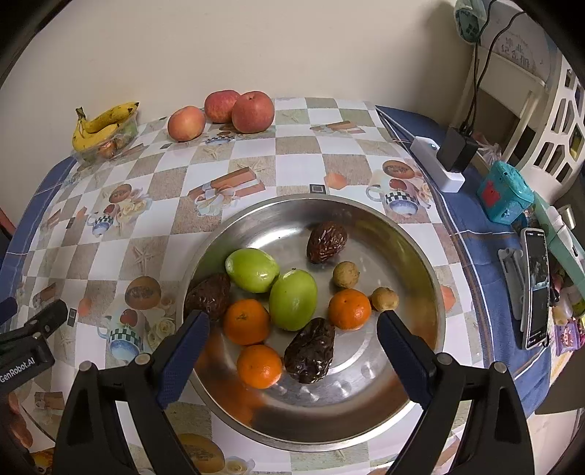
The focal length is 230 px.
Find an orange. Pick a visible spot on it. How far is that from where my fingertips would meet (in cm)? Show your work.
Where the fingertips would meet: pixel (293, 313), depth ~ 12.9 cm
Orange: pixel (350, 309), depth ~ 17.1 cm
Ahead = object depth - fingertip depth = 17.1 - 12.9 = 4.2 cm
Right of the fingertips ~ 4.6 cm
Down from the fingertips ~ 1.0 cm
Straight-line distance = sqrt(ahead**2 + right**2 + down**2) = sqrt(4.2**2 + 4.6**2 + 1.0**2) = 6.3 cm
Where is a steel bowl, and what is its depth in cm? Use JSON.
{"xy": [360, 398], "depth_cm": 15.5}
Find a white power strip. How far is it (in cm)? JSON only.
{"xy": [425, 149], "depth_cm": 30.3}
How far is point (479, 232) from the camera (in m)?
0.244
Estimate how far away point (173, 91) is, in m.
0.373
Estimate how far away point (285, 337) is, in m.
0.189
